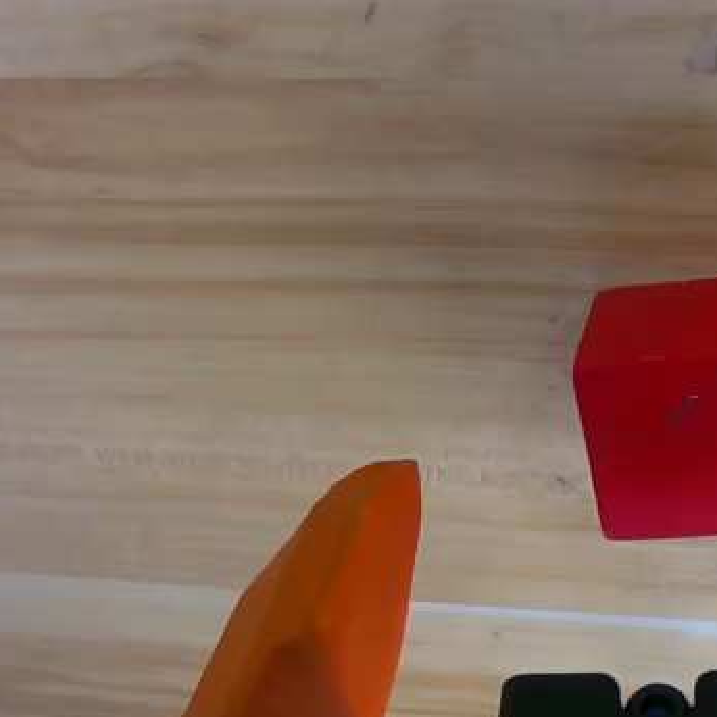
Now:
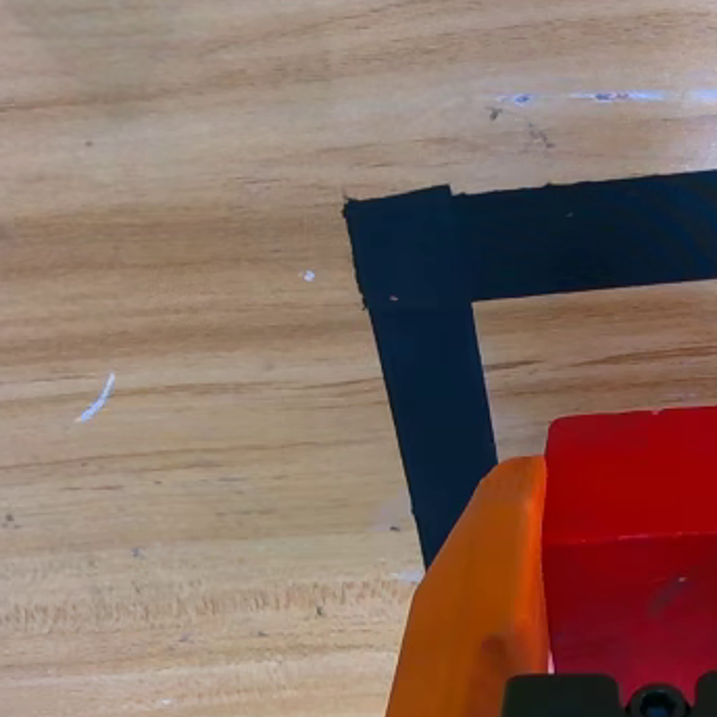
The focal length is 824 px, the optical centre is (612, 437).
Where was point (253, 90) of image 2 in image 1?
out of view
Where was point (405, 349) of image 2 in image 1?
out of view
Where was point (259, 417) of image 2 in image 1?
out of view
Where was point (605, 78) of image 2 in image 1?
out of view
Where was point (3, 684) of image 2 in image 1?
[583, 543]
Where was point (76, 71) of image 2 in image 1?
out of view
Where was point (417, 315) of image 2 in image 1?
out of view
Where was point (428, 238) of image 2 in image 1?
out of view
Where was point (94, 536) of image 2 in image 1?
out of view
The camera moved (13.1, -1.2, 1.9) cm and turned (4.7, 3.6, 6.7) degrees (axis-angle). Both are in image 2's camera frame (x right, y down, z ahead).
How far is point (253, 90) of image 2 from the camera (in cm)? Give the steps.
Same point in image 1: out of view, so can't triangulate
Depth by eye: about 14.0 cm
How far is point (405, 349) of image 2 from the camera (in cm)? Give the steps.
Same point in image 1: out of view, so can't triangulate
Depth by eye: about 16.1 cm
